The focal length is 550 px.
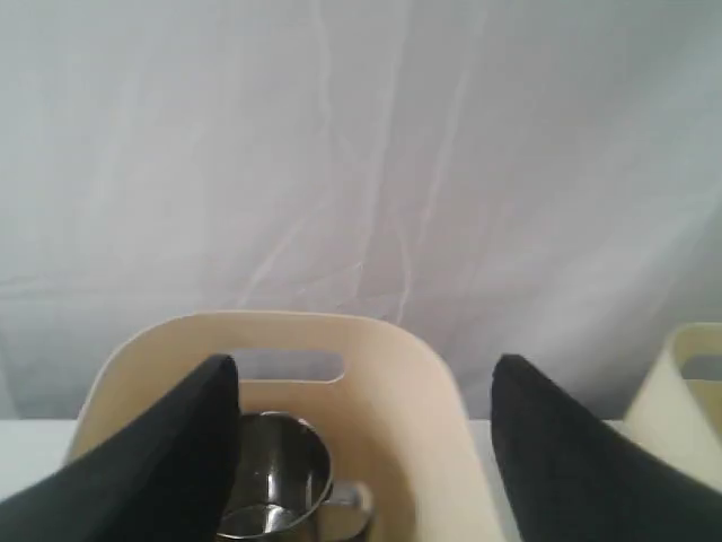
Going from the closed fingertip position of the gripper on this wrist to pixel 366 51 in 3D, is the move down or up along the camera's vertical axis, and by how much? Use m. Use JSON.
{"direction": "up", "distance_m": 0.148}

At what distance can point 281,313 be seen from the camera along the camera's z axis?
32.1 centimetres

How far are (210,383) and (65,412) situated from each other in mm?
457

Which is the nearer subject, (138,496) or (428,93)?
(138,496)

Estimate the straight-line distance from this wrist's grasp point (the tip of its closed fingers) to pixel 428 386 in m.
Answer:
0.198

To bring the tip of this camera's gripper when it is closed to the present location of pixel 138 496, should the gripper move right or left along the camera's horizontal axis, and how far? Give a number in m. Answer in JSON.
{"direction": "left", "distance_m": 0.029}

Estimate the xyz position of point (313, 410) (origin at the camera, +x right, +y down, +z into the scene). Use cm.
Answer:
(-3.1, 10.9, 37.0)

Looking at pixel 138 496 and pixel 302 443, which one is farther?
pixel 302 443

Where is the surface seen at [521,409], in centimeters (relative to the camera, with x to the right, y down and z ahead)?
(2.9, 2.9, 10.0)

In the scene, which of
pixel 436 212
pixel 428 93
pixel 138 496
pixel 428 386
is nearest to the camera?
pixel 138 496

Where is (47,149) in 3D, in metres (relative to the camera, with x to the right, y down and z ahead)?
(-0.197, -0.061, 0.356)

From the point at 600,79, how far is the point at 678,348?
18.7 centimetres

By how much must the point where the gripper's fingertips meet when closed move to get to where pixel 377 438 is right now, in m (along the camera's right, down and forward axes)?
(0.010, 0.092, 0.238)

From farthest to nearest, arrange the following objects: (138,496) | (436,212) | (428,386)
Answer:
(436,212) > (428,386) > (138,496)

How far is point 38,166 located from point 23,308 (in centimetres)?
12.6

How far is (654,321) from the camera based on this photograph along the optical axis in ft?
1.619

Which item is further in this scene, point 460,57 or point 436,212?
point 436,212

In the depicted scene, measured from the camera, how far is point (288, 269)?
427mm

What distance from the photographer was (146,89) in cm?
33.9

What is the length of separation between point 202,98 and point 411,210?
6.37 inches

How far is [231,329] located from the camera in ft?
1.059

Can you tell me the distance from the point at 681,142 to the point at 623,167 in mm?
41

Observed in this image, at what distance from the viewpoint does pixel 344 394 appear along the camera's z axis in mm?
359

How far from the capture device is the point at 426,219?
1.353 ft

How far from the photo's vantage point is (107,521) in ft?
0.204

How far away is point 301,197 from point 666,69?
0.252m

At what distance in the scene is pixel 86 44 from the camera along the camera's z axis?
12.67 inches
